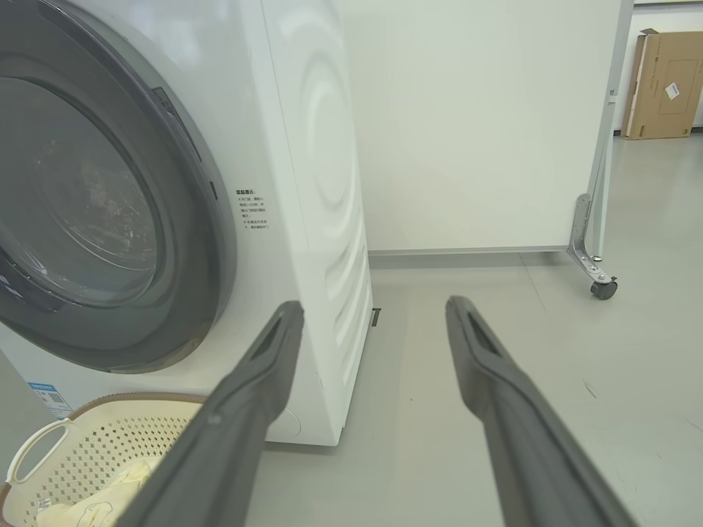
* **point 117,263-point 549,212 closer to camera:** point 117,263
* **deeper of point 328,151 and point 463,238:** point 463,238
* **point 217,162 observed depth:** 40.1 centimeters
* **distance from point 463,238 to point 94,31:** 96.0 centimeters
